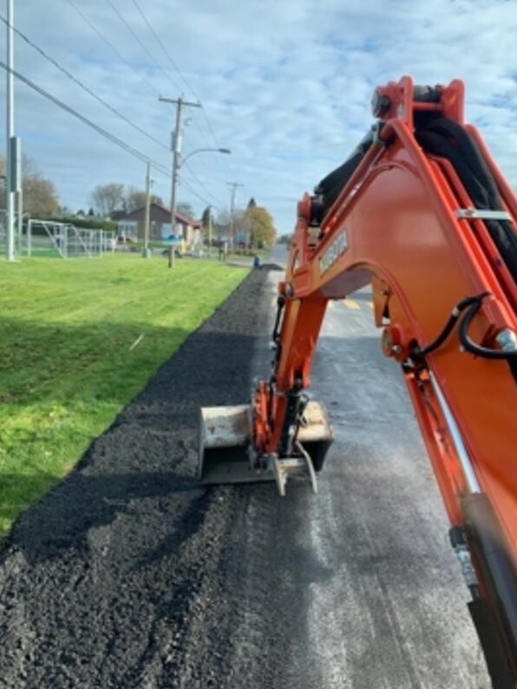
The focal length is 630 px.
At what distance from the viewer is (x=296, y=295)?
3.97 m

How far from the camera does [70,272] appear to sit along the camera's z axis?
76.0 ft

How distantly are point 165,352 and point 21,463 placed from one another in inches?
201

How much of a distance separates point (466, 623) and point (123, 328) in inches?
378

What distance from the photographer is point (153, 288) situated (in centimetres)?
2063

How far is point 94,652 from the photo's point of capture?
2922 mm

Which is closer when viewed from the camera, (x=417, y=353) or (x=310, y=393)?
(x=417, y=353)

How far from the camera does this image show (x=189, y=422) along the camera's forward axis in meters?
6.52

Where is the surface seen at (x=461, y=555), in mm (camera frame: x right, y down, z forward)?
(564, 584, 1735)

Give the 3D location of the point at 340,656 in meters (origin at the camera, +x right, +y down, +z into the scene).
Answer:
(0.39, 1.50, 2.99)

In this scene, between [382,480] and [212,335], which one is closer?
[382,480]

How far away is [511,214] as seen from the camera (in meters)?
2.07

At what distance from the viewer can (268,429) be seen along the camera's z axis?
450 cm

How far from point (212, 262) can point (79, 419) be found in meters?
45.5

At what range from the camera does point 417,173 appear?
2.13 m

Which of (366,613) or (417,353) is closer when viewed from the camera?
(417,353)

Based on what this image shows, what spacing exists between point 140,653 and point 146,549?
97 centimetres

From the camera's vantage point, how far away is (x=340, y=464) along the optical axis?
18.1 feet

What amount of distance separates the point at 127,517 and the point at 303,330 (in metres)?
1.74

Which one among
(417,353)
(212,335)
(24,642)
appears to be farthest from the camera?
(212,335)

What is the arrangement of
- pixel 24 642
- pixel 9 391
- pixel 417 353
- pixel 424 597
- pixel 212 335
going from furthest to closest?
pixel 212 335 > pixel 9 391 > pixel 424 597 > pixel 24 642 > pixel 417 353

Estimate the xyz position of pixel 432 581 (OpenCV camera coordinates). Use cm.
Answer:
(102, 139, 366)

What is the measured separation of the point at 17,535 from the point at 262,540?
1538 millimetres
